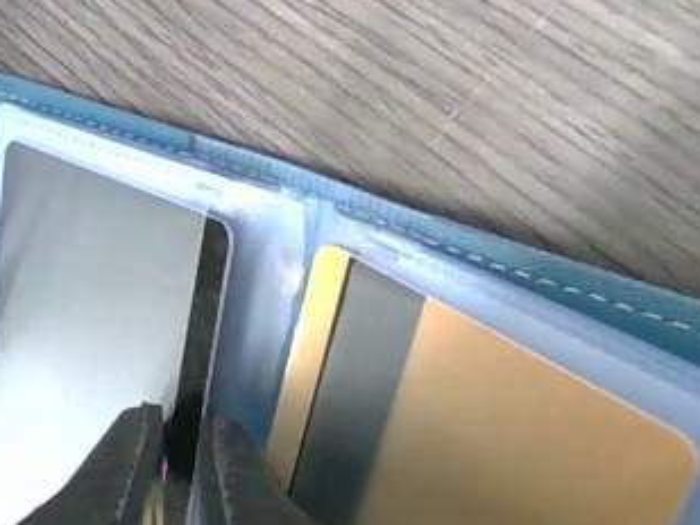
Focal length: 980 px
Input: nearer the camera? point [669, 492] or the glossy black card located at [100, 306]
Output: Point [669, 492], by the look of it.
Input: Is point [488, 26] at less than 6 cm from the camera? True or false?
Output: False
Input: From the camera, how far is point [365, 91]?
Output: The camera is 13 cm from point [365, 91].
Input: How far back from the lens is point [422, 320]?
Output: The depth is 13 cm.
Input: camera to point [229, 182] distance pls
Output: Roughly 14 cm.
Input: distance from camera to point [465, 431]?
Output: Its depth is about 12 cm.
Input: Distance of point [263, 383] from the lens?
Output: Close to 14 cm.
